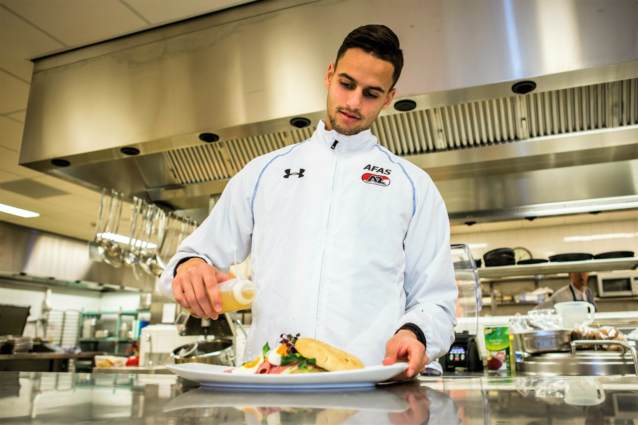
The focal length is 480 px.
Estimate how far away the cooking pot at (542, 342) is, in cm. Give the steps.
Endpoints: (516, 342), (571, 341)
Physical span: about 24.6 cm
Span in the image = sqrt((571 - 516)^2 + (342 - 341)^2) = 55 px
Distance = focal length * physical span / span in the image = 480 * 24.6 / 55 = 214.7 cm
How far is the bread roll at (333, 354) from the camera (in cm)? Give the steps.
Endpoints: (296, 340), (363, 368)
Physical span: about 11.2 cm
Span in the image = sqrt((363 - 296)^2 + (368 - 340)^2) = 73 px
Distance = focal length * physical span / span in the image = 480 * 11.2 / 73 = 73.6 cm
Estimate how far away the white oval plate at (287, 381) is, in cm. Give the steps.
Endpoints: (168, 369), (405, 369)
Physical span: about 33.6 cm
Span in the image = 405 - 168 = 237 px
Distance = focal length * physical span / span in the image = 480 * 33.6 / 237 = 68.1 cm
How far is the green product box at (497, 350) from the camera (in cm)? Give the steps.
Endpoints: (496, 326), (499, 370)
Physical span: about 21.0 cm
Span in the image = sqrt((499 - 496)^2 + (370 - 326)^2) = 44 px
Distance = focal length * physical span / span in the image = 480 * 21.0 / 44 = 229.1 cm
